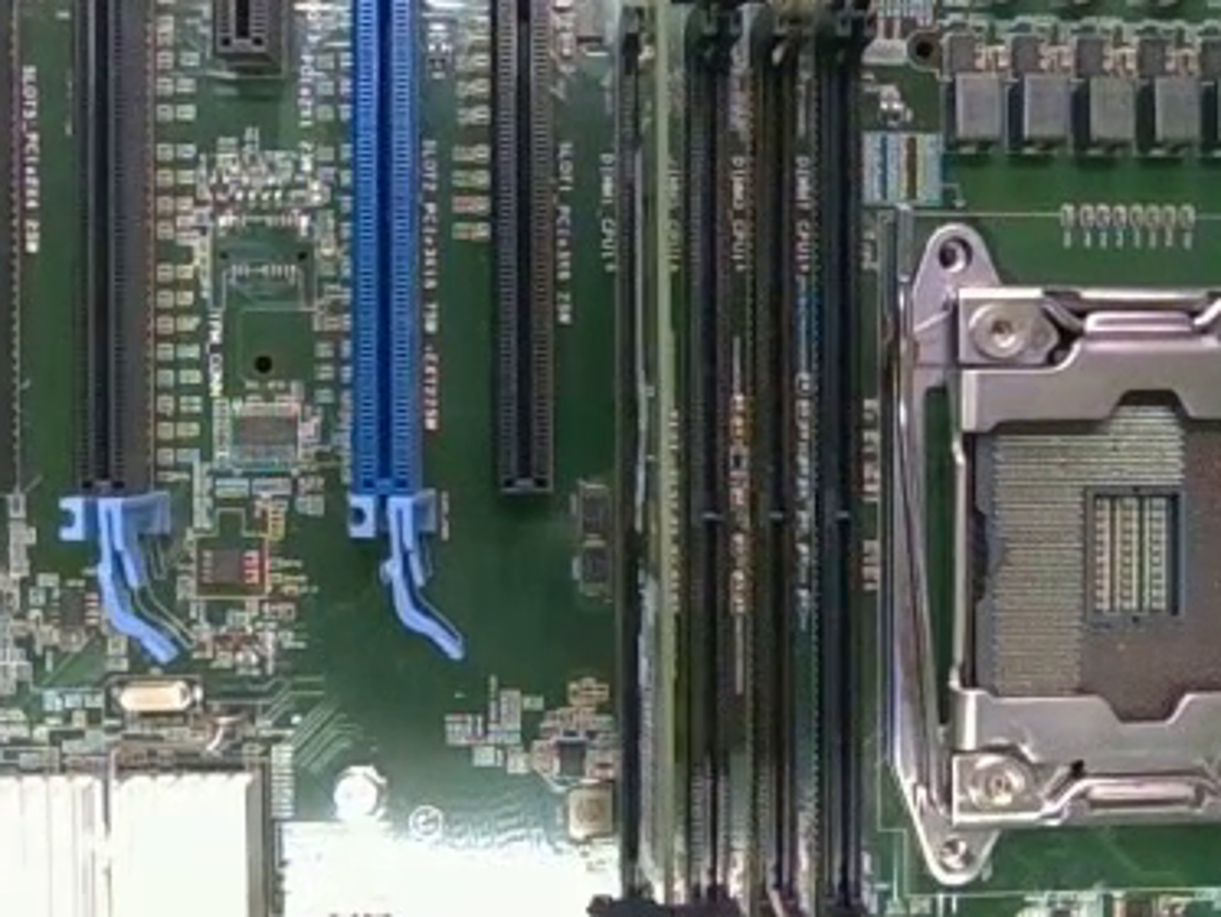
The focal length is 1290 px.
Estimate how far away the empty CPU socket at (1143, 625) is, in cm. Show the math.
Actual size ~ 8.3 cm
Edge pixels: (1133, 291), (1149, 821)
Size in the image = sqrt((1149 - 1133)**2 + (821 - 291)**2) = 530 px
Depth = focal length * actual size / size in the image = 1290 * 8.3 / 530 = 20.2 cm
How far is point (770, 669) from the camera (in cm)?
20.1
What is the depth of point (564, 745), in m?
0.20
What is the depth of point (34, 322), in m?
0.20
